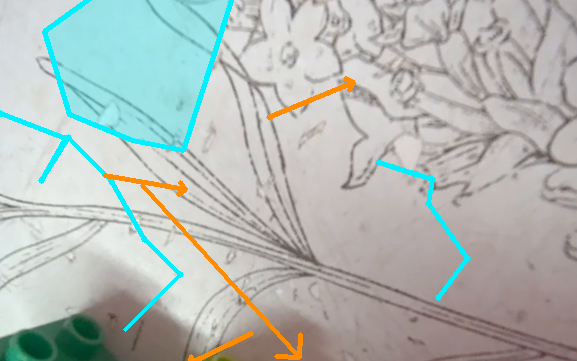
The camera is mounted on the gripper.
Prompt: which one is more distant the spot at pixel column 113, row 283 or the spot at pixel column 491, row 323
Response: spot at pixel column 113, row 283

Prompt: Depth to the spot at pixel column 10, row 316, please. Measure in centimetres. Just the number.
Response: 12.9

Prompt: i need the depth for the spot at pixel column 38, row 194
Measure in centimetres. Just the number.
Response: 12.8

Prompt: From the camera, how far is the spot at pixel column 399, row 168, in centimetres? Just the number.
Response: 10.3

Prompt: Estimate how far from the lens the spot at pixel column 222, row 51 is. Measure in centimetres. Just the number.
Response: 11.5

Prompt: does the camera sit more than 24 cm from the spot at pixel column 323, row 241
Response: no

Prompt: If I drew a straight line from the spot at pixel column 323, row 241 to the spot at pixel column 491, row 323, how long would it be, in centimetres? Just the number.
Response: 3.6

